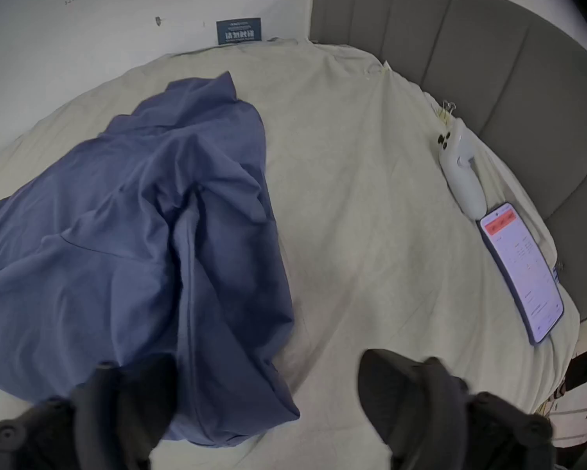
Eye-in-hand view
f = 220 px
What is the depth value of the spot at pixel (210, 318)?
0.159 m.
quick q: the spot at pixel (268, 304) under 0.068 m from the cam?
No.
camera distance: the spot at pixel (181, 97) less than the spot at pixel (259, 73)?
Yes.
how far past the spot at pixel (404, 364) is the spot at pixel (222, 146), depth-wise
0.116 m.
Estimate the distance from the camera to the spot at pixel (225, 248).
0.197 m.
